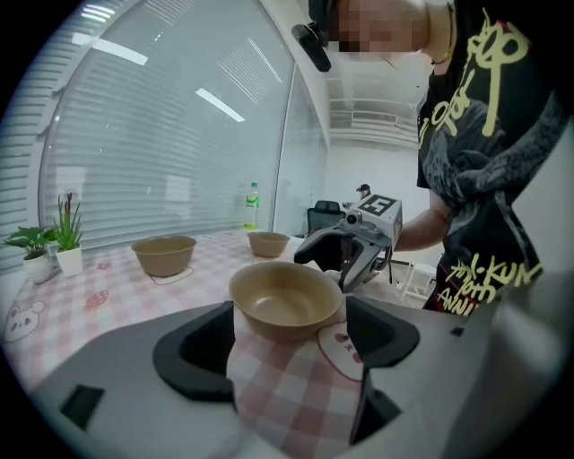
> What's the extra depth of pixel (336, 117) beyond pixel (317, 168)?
42 centimetres.
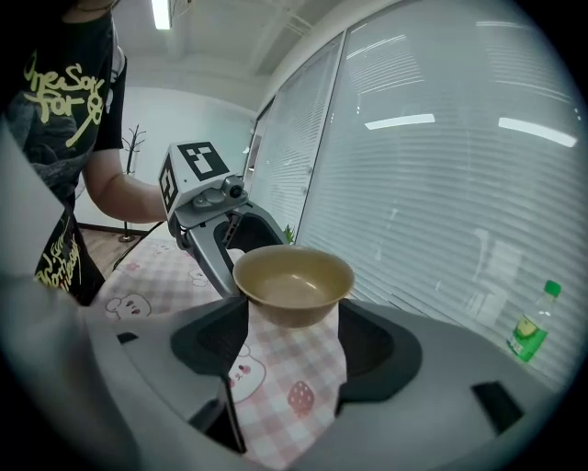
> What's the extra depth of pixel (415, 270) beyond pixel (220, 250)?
13 centimetres.
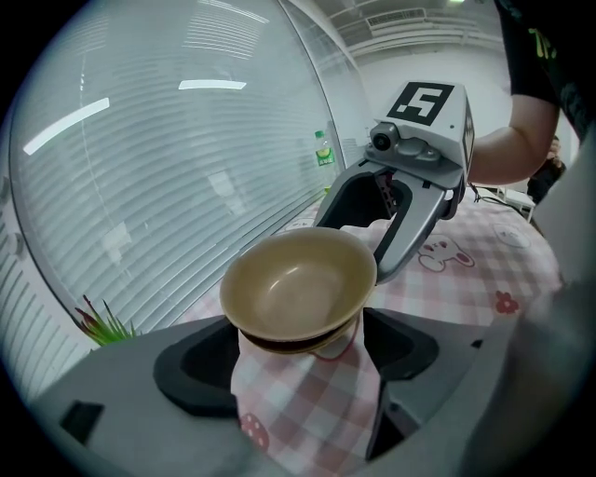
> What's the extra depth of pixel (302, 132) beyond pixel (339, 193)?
32 centimetres.
